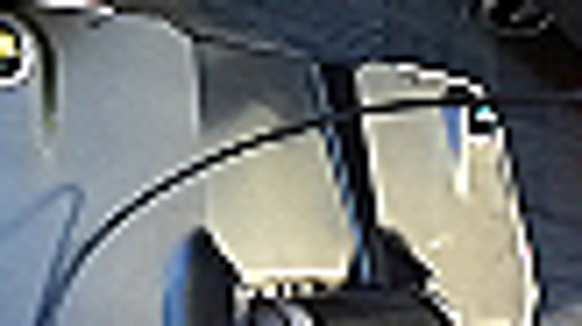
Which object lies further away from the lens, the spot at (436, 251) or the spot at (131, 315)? spot at (436, 251)
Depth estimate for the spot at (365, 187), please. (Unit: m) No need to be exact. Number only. 0.66
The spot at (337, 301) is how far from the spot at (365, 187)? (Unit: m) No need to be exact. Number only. 0.19
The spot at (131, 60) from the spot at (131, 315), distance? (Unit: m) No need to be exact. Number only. 0.21
